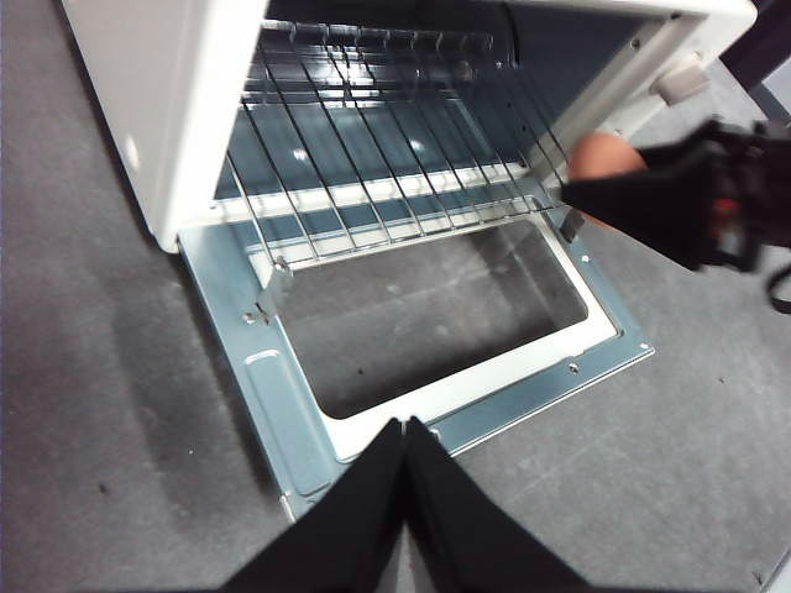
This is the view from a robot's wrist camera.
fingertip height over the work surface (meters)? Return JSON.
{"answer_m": 0.193}
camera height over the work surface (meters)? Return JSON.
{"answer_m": 0.301}
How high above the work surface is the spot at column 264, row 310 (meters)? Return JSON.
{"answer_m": 0.042}
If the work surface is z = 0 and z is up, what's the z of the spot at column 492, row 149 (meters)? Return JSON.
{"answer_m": 0.034}
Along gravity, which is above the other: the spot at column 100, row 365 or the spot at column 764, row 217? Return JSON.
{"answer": "spot at column 764, row 217"}
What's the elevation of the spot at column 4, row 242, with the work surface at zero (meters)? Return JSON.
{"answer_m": 0.000}
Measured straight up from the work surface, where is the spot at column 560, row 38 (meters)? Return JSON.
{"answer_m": 0.130}
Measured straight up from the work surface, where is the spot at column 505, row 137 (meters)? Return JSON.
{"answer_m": 0.046}
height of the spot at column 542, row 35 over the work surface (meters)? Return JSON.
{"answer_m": 0.120}
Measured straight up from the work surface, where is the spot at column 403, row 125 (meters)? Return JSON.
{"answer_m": 0.026}
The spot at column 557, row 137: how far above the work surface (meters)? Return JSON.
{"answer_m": 0.084}
